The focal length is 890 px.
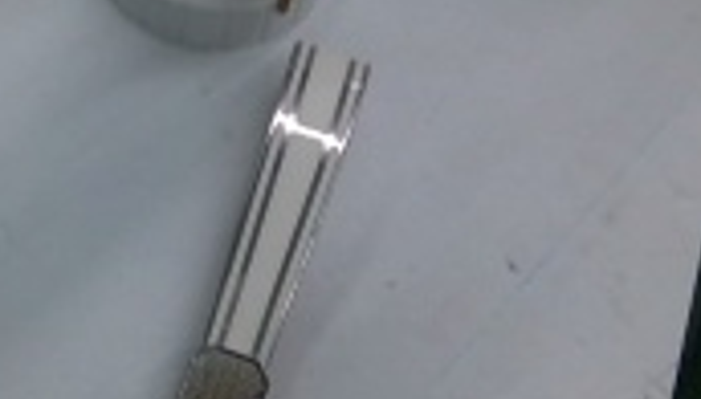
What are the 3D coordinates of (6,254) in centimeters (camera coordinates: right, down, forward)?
(-7.3, 1.2, 17.8)

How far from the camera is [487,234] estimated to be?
0.210 metres

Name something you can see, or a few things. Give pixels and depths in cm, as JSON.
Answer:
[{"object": "slim metal bar", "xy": [283, 209], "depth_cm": 18.8}]

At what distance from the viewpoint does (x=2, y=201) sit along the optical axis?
18.2cm

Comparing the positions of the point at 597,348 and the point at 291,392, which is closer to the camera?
the point at 291,392

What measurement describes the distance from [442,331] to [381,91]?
0.060m

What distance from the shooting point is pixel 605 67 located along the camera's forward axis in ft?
0.786

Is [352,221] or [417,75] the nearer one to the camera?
[352,221]

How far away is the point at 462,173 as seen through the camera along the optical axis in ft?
0.707

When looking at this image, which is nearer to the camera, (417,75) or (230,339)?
(230,339)

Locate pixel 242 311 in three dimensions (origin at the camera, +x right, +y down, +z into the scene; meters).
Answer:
(-0.022, 0.023, 0.177)

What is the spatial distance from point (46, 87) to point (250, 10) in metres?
0.051

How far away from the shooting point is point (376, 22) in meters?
0.227

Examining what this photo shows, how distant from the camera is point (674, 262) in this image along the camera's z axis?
0.723 feet

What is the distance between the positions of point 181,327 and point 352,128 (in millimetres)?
60

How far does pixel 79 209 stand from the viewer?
0.186 m

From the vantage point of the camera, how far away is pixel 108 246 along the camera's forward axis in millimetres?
184

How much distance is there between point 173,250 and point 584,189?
0.099 meters
